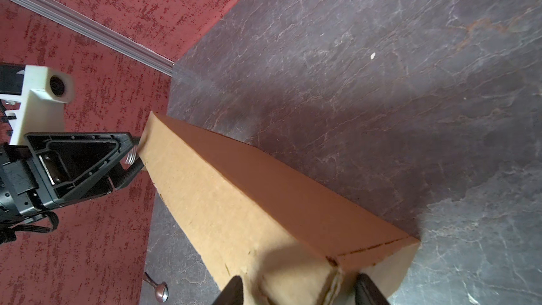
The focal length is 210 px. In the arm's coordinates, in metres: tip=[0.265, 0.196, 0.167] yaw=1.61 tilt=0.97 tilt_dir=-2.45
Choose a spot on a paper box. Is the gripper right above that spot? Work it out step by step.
Paper box: at (269, 228)
Where the gripper would land: (293, 287)
Gap right in the image ≈ -0.011 m
Gap up in the image ≈ 0.023 m
Image right, in the arm's axes = (cos(yaw), sin(yaw)) = (cos(1.61), sin(1.61)) = (-0.039, 0.999)
Image up, in the arm's axes = (-sin(yaw), cos(yaw)) = (-0.999, -0.039)
Move = gap right * image right + gap up * image up = -0.011 * (-0.039, 0.999) + 0.023 * (-0.999, -0.039) = (-0.023, -0.012) m
Target = tip + move = (0.265, 0.196) + (-0.023, -0.012) = (0.242, 0.184) m
Distance to move = sqrt((-0.023)^2 + (-0.012)^2) = 0.026 m
Lined up (within 0.02 m)? 0.026 >= 0.02, so no
